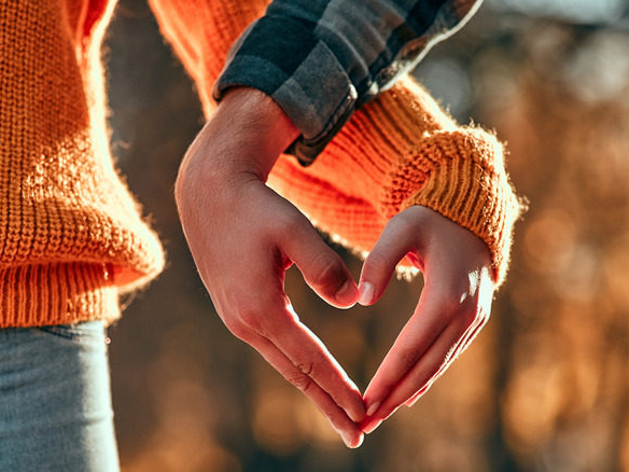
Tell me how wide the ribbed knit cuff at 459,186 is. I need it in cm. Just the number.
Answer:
7.2
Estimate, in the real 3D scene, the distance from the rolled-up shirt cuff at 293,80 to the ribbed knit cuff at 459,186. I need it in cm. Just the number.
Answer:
11.7
